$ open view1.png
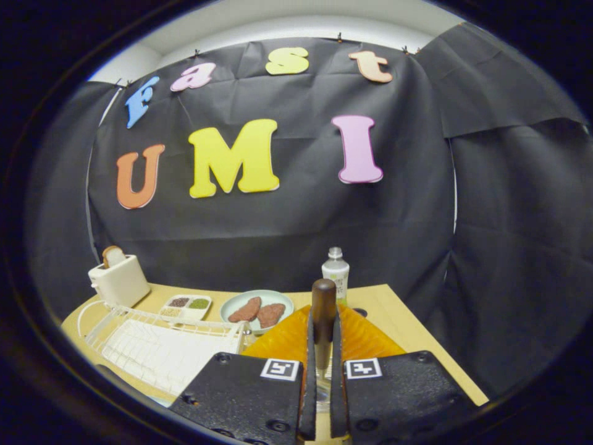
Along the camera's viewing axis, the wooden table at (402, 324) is 14.1 in out.
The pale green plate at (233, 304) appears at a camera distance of 20.5 in.
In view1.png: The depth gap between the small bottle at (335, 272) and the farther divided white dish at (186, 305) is 4.4 in.
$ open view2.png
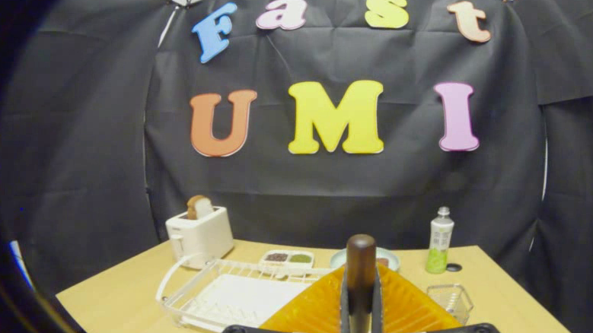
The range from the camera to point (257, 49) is 36.3 in.
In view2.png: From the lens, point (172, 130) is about 39.6 in away.
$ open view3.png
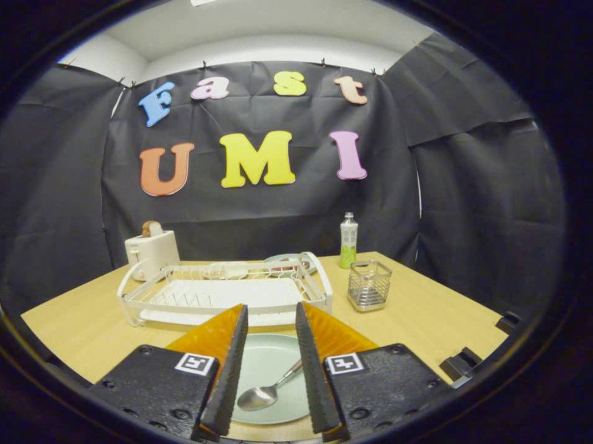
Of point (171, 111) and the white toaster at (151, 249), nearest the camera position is the white toaster at (151, 249).
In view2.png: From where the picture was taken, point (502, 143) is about 27.4 in away.
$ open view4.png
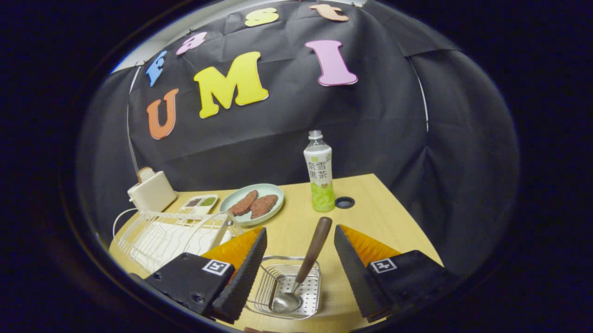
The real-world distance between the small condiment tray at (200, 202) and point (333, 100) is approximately 26.7 in.
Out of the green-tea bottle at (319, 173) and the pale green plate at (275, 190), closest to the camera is the green-tea bottle.
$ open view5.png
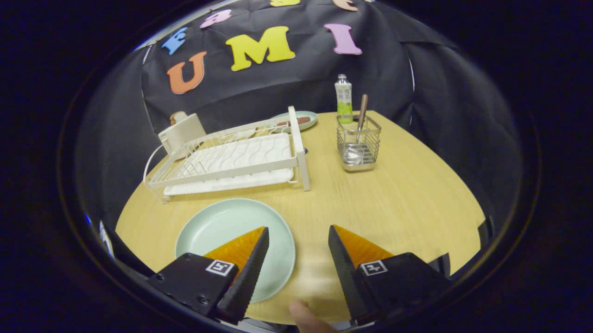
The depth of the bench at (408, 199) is 8.0 in.
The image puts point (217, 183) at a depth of 10.7 in.
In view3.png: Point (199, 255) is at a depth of 33.4 in.
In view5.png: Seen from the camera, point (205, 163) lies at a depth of 15.5 in.
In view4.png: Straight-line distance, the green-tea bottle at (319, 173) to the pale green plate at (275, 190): 8.6 in.
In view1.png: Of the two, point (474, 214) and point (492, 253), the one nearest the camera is point (492, 253).
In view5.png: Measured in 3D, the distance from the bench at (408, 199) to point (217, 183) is 14.3 in.
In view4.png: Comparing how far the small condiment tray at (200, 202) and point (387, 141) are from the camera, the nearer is the small condiment tray at (200, 202).
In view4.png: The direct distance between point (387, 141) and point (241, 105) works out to 24.8 in.
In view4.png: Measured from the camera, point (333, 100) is 19.8 in away.
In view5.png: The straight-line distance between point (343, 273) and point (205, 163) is 18.5 in.
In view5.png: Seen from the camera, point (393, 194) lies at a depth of 8.6 in.
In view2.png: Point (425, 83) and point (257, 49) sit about 27.8 in from each other.
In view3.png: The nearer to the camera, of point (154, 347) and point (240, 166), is point (154, 347).
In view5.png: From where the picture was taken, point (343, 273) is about 3.1 in away.
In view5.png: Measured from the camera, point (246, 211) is 8.8 in away.
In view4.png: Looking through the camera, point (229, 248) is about 3.8 in away.
